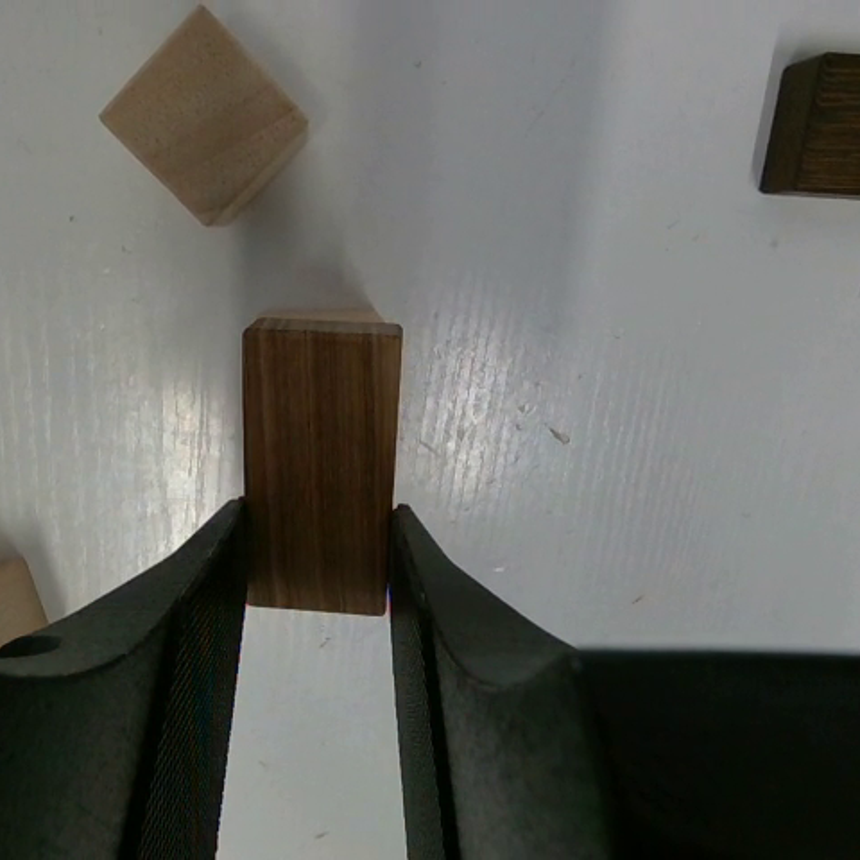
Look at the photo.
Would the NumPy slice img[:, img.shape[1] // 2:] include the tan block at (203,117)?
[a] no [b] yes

a

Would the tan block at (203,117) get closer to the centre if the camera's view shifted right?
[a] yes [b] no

b

